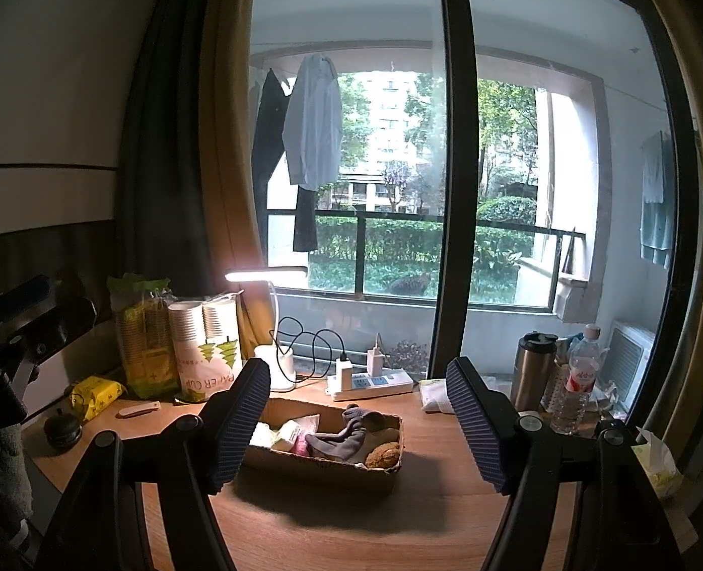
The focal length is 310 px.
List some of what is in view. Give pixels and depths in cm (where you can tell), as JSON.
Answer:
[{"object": "yellow wipes pack", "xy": [96, 395]}, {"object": "sock", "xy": [348, 435], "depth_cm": 44.7}, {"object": "water bottle", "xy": [577, 382]}, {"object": "lit desk lamp", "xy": [275, 362]}, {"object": "thermos", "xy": [532, 372], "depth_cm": 54.2}]

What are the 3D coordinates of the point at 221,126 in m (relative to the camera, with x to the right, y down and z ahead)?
(-0.283, -0.341, 0.563)

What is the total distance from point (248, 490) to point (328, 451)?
141 mm

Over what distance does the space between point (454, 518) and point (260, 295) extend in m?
0.601

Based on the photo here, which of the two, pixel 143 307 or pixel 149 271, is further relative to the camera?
pixel 149 271

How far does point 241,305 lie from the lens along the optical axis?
71.3cm

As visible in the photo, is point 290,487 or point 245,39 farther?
point 245,39

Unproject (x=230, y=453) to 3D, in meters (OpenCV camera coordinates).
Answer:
(-0.037, 0.052, 0.080)

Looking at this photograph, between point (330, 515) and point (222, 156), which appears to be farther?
point (222, 156)

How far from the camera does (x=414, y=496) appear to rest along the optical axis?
38.1 cm

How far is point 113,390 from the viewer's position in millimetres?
480

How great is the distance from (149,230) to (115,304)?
22.3 cm

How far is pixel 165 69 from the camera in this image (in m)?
0.510

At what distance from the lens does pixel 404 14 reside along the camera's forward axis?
0.658 metres

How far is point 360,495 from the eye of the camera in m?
0.385

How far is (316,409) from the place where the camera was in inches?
20.17

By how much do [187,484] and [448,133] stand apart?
78.8 cm

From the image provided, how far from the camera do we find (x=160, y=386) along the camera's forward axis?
21.86 inches
